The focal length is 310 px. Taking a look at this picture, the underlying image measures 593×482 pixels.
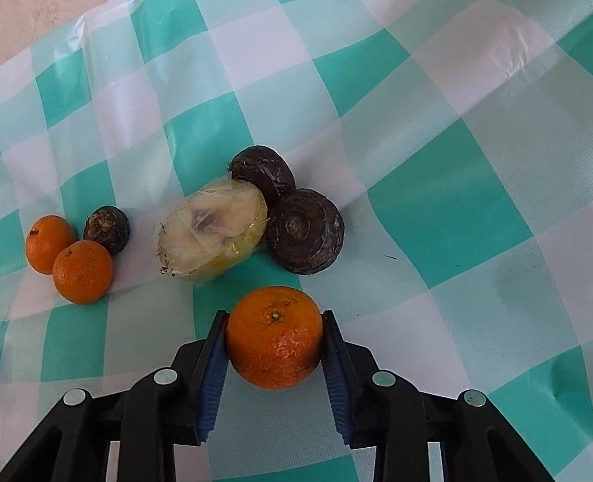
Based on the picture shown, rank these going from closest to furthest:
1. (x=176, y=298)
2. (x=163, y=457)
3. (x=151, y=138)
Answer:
1. (x=163, y=457)
2. (x=176, y=298)
3. (x=151, y=138)

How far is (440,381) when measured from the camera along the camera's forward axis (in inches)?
4.31

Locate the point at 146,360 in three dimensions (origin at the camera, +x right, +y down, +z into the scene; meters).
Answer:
(-0.075, 0.060, 0.132)

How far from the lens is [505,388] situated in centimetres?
9.9

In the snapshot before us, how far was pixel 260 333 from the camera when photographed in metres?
0.10

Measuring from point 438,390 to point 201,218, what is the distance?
0.14 metres

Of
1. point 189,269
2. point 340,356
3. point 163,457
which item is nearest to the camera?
point 163,457

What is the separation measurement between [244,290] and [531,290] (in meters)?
0.13

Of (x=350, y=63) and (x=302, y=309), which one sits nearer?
(x=302, y=309)

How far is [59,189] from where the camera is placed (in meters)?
0.20

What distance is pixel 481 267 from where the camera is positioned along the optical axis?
109mm

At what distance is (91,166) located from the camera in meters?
0.20

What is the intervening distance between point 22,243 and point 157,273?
16.9 cm

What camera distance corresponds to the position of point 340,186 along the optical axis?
149 mm

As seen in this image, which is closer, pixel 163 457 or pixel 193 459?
pixel 163 457

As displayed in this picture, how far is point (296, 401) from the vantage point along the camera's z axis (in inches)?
4.49

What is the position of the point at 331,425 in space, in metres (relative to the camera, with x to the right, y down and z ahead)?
(0.015, 0.073, 0.106)

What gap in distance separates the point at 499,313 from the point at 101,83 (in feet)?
0.98

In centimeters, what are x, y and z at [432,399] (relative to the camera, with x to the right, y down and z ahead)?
(4.0, 4.5, 7.4)

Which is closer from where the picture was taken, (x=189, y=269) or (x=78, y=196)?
(x=189, y=269)

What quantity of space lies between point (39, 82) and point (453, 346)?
0.36m

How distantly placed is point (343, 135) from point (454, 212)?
0.07 meters

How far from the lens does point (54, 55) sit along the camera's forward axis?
0.17 meters
